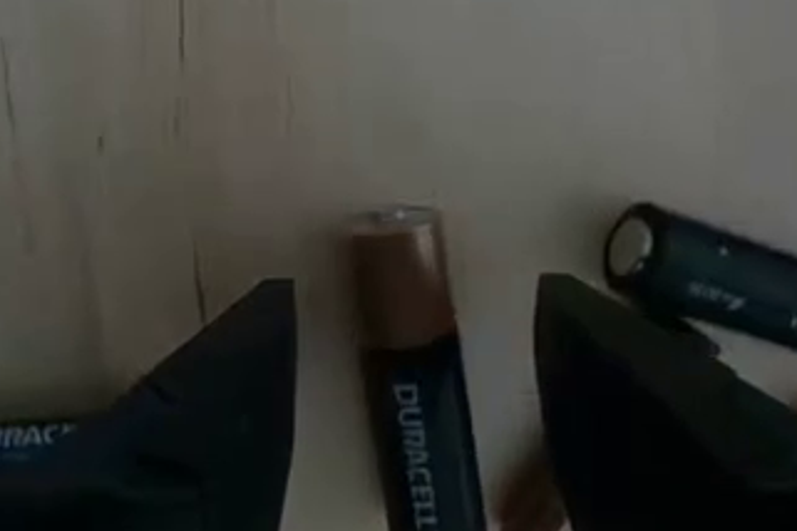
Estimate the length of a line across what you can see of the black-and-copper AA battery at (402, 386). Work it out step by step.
Actual span: about 1.3 cm
Opposite edges: (368, 392), (462, 378)
Span in pixels = sqrt((462 - 368)^2 + (392 - 378)^2) = 95 px
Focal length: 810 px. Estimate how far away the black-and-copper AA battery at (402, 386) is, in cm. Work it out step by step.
Distance = focal length * actual span / span in pixels = 810 * 1.3 / 95 = 11.1 cm
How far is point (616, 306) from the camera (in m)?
0.09
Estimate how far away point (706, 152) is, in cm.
12.2
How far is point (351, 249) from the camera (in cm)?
11.2
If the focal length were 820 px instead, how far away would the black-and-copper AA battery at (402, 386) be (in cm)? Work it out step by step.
Distance = focal length * actual span / span in pixels = 820 * 1.3 / 95 = 11.2 cm
